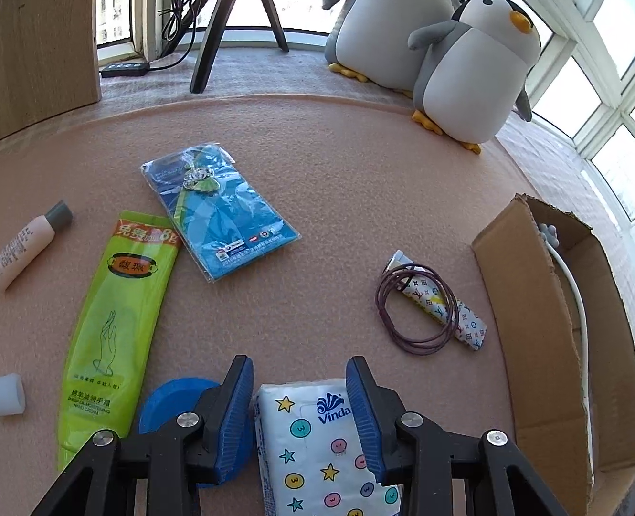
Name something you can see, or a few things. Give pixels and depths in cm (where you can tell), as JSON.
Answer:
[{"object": "patterned wrapper", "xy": [445, 307], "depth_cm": 16.8}, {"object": "pink tube", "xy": [27, 247]}, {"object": "white cap", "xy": [3, 393]}, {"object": "tissue pack", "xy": [326, 466], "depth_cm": 8.9}, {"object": "pink table", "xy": [345, 190], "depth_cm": 21.1}, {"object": "blue lid", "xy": [173, 407]}]

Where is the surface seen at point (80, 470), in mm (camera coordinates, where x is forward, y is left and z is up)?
(40, 59, -52)

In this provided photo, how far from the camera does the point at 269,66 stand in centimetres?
31.7

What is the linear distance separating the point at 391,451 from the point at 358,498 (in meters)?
0.042

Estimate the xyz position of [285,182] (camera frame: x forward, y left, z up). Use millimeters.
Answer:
(200, 22, 53)

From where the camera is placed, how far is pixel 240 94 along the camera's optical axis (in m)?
0.260

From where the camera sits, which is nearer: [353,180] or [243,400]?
[243,400]

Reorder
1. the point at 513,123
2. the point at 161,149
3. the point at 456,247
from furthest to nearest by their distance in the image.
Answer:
the point at 513,123, the point at 456,247, the point at 161,149

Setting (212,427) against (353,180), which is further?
(353,180)

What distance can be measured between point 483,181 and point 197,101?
0.311 m

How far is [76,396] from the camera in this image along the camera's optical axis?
0.271ft

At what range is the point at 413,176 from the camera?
246 mm

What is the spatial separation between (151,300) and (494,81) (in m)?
0.367

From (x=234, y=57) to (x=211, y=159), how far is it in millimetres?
246

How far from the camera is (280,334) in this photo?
14.3 centimetres

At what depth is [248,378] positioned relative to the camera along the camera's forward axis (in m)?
0.104

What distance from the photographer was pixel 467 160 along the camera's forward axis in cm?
30.5

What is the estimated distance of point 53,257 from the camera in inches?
4.96
